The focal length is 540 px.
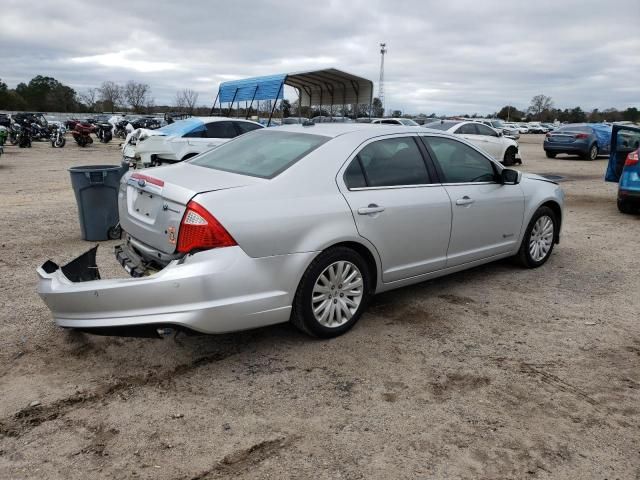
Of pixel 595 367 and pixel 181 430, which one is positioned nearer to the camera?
pixel 181 430

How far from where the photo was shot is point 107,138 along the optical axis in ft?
92.4

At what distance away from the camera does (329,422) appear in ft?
9.85

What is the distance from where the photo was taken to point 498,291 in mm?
5191

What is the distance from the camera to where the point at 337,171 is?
3.99m

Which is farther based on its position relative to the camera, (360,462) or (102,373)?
(102,373)

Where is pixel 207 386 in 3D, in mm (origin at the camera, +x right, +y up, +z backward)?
(-700, -912, -3369)

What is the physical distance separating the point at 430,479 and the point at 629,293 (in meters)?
3.68

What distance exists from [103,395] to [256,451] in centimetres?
110

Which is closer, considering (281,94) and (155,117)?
(281,94)

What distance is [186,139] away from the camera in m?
11.9

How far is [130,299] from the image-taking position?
10.7ft

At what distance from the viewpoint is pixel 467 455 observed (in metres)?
2.74

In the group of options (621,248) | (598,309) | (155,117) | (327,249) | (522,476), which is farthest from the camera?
(155,117)

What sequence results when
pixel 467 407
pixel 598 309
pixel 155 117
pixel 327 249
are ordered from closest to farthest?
pixel 467 407, pixel 327 249, pixel 598 309, pixel 155 117

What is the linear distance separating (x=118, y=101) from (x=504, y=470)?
267 ft

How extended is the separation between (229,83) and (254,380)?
739 inches

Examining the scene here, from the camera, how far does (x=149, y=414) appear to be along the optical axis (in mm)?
3043

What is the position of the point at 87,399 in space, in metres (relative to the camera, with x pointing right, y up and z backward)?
(-1.37, -0.94, -3.19)

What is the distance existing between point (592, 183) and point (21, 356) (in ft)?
44.1

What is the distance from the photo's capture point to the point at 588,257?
652 centimetres

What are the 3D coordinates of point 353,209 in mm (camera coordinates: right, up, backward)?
(244, 222, -3938)

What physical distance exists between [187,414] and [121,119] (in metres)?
36.0
